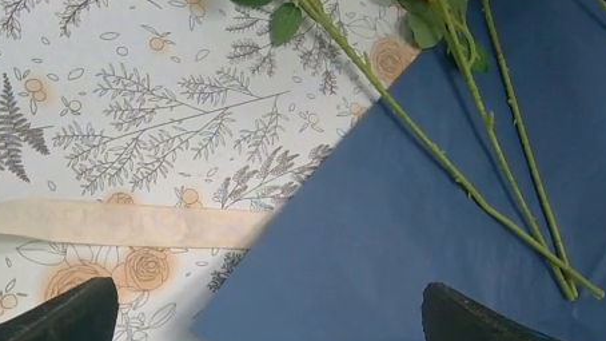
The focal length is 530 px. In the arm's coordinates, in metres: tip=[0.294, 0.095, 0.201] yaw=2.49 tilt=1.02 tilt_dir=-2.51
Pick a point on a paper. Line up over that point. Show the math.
Paper: pixel (317, 312)
Going straight down, the gripper lands at: (146, 280)
Gap right in the picture ≈ 0.113 m
Gap up in the picture ≈ -0.021 m
Picture right, in the arm's axes = (cos(yaw), sin(yaw)) = (cos(2.49), sin(2.49)) = (-0.795, 0.606)
Picture up, in the arm's axes = (-sin(yaw), cos(yaw)) = (-0.606, -0.795)
Move = gap right · picture right + gap up · picture up = 0.113 · (-0.795, 0.606) + (-0.021) · (-0.606, -0.795) = (-0.077, 0.085) m
Target = tip + move = (0.294, 0.095) + (-0.077, 0.085) = (0.217, 0.180) m
Length of the move = √((-0.077)² + 0.085²) = 0.115 m
Lined up before the move (within 0.02 m)? 0.115 ≥ 0.02, so no
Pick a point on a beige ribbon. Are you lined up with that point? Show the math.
Beige ribbon: pixel (52, 221)
Going straight down, the gripper lands at: (146, 280)
Gap right in the picture ≈ -0.054 m
Gap up in the picture ≈ 0.034 m
Picture right, in the arm's axes = (cos(yaw), sin(yaw)) = (cos(2.49), sin(2.49)) = (-0.795, 0.606)
Picture up, in the arm's axes = (-sin(yaw), cos(yaw)) = (-0.606, -0.795)
Move = gap right · picture right + gap up · picture up = -0.054 · (-0.795, 0.606) + 0.034 · (-0.606, -0.795) = (0.022, -0.060) m
Target = tip + move = (0.294, 0.095) + (0.022, -0.060) = (0.316, 0.035) m
Length of the move = √(0.022² + (-0.060)²) = 0.064 m
Lined up (within 0.02 m)? 0.064 ≥ 0.02, so no
